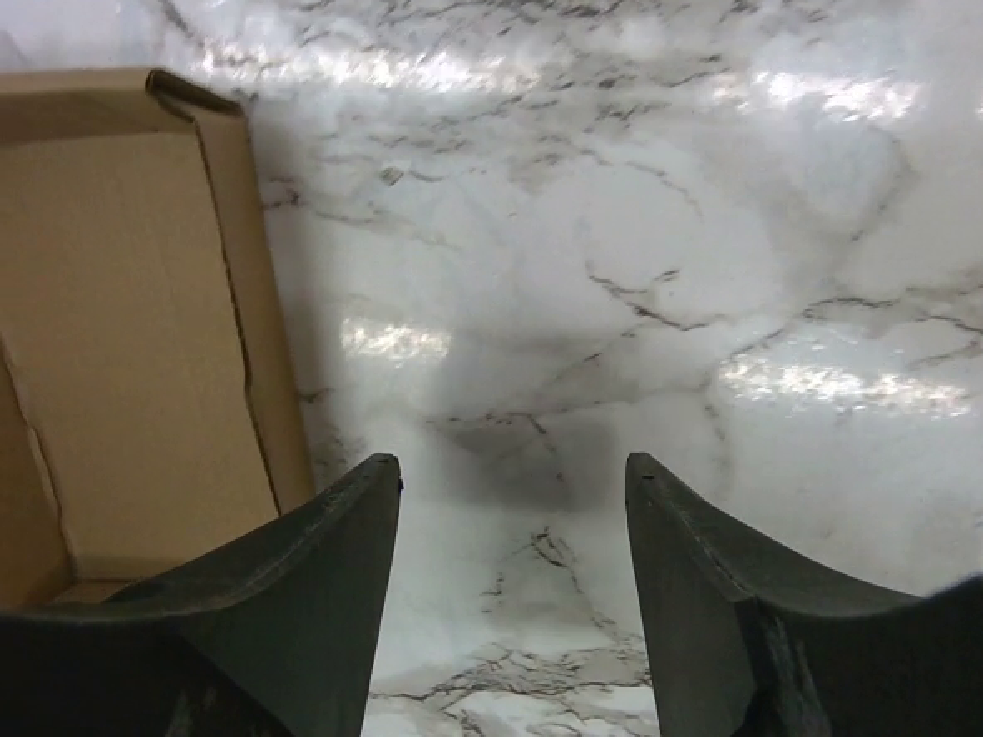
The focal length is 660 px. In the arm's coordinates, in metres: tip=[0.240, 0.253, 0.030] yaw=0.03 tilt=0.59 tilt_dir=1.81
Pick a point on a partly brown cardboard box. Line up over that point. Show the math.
Partly brown cardboard box: at (153, 446)
Spot straight below the gripper: (521, 442)
Error right in the image ≈ -0.102 m
Error up in the image ≈ -0.005 m
Image right, in the arm's axes = (cos(yaw), sin(yaw)) = (cos(0.03), sin(0.03)) = (1.000, 0.030)
Image up, in the arm's axes = (-sin(yaw), cos(yaw)) = (-0.030, 1.000)
Move = error right * image right + error up * image up = -0.102 * (1.000, 0.030) + (-0.005) * (-0.030, 1.000) = (-0.102, -0.008) m
Goal = tip + move = (0.240, 0.253) + (-0.102, -0.008) = (0.138, 0.245) m
Length of the move = sqrt((-0.102)^2 + (-0.008)^2) = 0.102 m
Lined up already (within 0.02 m)? 0.102 >= 0.02, so no
